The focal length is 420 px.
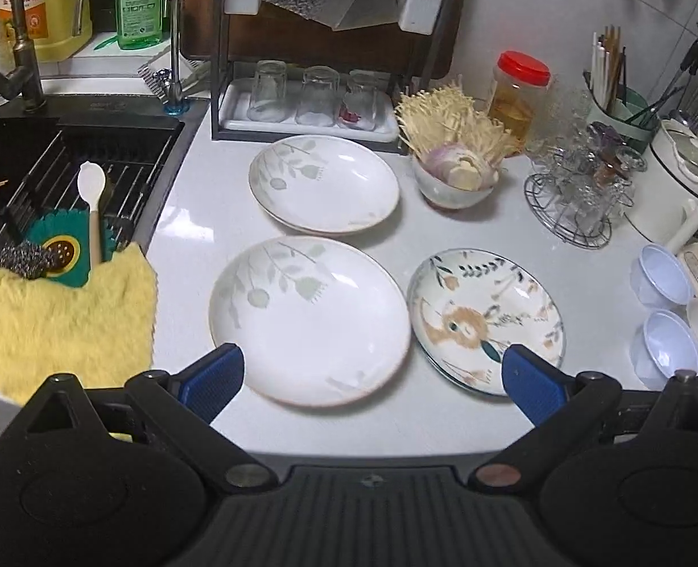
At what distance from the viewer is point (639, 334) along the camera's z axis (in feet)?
1.506

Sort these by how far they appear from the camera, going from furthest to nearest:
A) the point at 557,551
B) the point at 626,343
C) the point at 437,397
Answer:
the point at 626,343, the point at 437,397, the point at 557,551

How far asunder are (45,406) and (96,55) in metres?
0.803

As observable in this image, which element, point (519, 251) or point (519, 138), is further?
point (519, 138)

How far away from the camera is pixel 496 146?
0.529 meters

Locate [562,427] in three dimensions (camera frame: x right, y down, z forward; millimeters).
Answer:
(41, 29, 73)

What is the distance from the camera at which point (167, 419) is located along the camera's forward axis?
79mm

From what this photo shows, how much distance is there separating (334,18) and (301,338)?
38.7 centimetres

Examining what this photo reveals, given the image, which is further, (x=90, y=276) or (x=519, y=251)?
(x=519, y=251)

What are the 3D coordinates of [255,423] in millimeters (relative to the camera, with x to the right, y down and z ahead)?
(-81, 122, 354)

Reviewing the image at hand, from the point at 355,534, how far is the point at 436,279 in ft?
1.420

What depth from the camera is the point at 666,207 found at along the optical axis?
0.573 m

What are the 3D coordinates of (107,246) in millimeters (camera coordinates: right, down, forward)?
(-333, -45, 522)

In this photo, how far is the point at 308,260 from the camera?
1.476 ft

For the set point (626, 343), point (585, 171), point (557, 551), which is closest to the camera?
point (557, 551)

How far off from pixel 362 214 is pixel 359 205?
19 millimetres

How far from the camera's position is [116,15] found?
0.571 m

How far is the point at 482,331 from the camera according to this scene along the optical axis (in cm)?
44.4

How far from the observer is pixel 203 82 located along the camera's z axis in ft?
2.113

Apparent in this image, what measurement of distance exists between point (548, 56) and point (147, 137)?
0.693 meters

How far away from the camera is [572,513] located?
49 millimetres

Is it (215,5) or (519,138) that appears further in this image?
(519,138)

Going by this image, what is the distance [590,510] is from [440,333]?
0.392m
